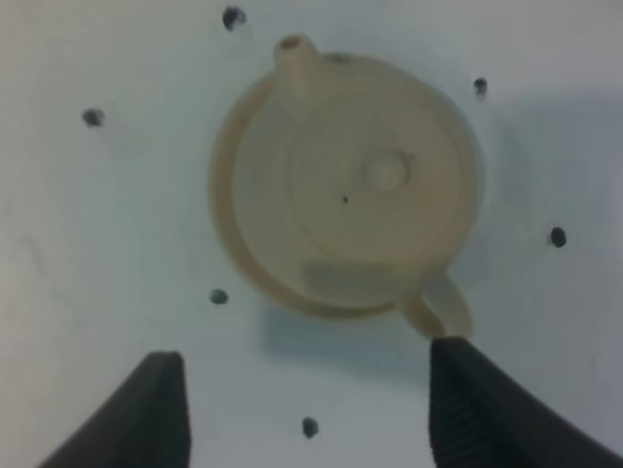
Q1. If the arms must not cross, with one working from the image's left and the other from its right, which object goes to the left arm, the handle at 453,320 or the teapot lid at 352,172?
[A] the teapot lid
[B] the handle
A1. [A]

Q2. Looking from the camera, where would a wedge on the teapot lid at 352,172 stop it from drifting sideways into the handle at 453,320, left or right?
[A] right
[B] left
A2. [A]

